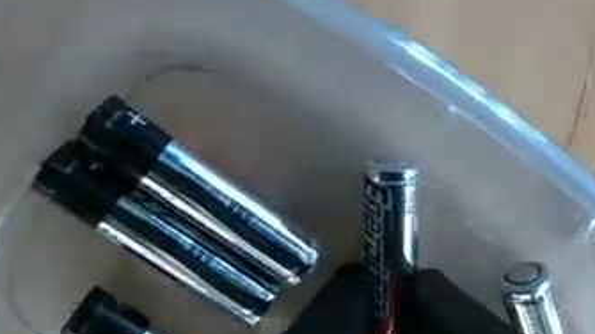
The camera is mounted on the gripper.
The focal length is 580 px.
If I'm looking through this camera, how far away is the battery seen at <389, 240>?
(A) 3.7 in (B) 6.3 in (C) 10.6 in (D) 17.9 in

A

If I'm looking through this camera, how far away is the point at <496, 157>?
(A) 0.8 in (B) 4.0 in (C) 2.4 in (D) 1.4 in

B

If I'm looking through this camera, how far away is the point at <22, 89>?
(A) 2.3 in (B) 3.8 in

B

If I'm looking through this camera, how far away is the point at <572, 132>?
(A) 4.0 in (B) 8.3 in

A

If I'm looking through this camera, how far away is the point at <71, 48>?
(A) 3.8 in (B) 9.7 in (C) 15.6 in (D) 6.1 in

A

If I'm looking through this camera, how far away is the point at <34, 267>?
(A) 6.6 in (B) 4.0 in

B

